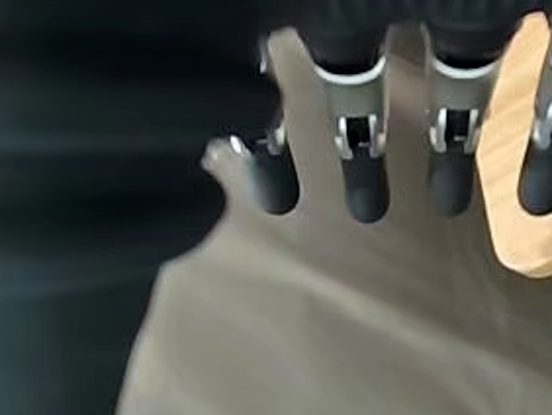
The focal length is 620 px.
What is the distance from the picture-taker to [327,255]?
0.422 m

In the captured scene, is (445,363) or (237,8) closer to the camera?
(237,8)

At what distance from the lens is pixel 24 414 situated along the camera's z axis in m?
0.063

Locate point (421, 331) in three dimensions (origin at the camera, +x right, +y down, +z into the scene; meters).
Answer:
(0.105, 0.089, 0.430)

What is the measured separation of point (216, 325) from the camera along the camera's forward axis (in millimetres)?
359

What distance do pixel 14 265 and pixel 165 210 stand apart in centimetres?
1.4

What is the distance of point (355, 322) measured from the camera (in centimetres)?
40.6

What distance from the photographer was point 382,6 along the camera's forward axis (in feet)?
0.267

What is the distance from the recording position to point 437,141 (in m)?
0.161

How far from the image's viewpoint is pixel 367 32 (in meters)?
0.123

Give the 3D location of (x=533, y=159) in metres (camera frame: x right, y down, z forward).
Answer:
(0.063, -0.012, 0.148)

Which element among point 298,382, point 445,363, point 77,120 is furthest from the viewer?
point 445,363

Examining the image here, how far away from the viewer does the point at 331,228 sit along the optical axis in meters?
0.437

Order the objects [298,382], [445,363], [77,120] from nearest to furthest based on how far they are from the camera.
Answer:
[77,120]
[298,382]
[445,363]

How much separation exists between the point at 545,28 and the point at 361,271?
192mm

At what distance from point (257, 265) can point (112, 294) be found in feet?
1.078

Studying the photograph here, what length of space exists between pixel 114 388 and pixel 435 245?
0.440 meters

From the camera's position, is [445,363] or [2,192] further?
[445,363]

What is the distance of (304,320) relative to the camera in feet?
1.271

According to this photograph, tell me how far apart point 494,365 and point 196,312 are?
240 millimetres

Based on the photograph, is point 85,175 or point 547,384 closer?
point 85,175

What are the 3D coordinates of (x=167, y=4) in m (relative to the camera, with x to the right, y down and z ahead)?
(-0.009, -0.017, 0.058)

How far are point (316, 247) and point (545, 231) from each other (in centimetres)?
17.0
